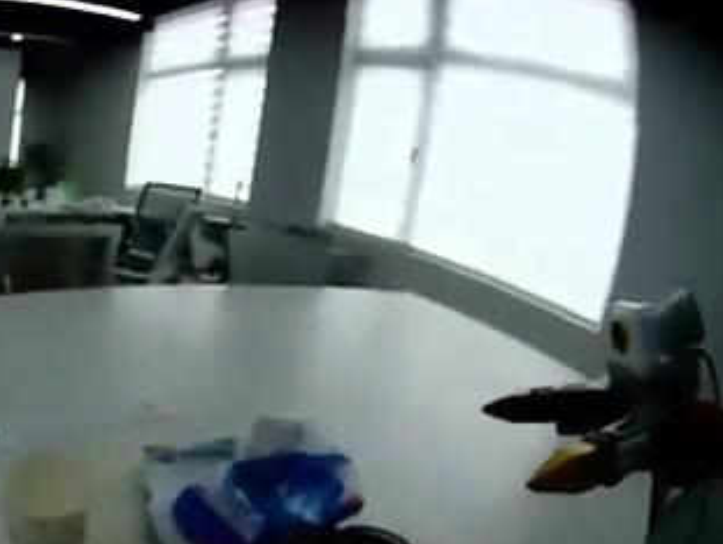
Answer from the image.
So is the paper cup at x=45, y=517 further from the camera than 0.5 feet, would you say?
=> yes
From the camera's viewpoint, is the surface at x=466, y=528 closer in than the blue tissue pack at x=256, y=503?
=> no
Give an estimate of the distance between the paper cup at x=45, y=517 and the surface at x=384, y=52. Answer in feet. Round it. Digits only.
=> 10
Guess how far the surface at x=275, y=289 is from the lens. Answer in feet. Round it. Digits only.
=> 4
